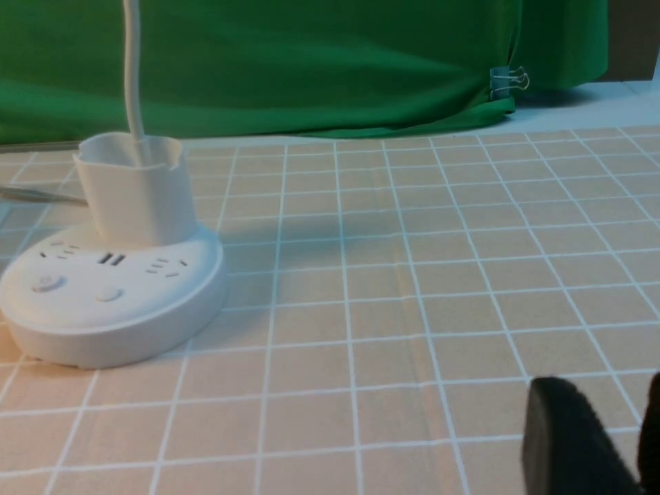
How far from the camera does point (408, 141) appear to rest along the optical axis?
1.968 ft

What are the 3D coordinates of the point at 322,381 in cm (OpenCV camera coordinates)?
(-0.4, 7.2, 33.6)

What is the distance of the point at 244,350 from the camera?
0.36 meters

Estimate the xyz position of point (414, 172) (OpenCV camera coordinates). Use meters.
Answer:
(0.074, -0.066, 0.543)

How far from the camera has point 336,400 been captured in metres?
0.32

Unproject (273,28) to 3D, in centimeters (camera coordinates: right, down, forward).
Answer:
(-5.2, -20.4, 59.3)

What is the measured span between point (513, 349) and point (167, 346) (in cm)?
19.7

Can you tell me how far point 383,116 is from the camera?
0.62 m

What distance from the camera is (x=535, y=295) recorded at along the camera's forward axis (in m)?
0.39

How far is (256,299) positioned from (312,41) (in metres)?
0.30

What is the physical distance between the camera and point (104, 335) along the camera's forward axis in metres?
0.35

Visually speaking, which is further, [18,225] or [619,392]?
[18,225]

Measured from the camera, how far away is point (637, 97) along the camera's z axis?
66.8 centimetres

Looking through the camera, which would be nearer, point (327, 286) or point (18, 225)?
point (327, 286)

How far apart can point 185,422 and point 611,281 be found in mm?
275

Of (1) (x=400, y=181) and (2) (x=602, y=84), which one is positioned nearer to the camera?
(1) (x=400, y=181)

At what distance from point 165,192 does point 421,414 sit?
0.20 meters

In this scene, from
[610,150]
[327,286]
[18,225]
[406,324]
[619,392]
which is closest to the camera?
[619,392]

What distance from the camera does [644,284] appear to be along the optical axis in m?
0.39

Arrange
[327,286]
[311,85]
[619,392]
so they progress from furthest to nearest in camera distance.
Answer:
[311,85] > [327,286] > [619,392]

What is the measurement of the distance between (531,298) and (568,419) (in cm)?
30.7

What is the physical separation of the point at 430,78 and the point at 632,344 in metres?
0.36

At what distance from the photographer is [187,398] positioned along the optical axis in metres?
0.33
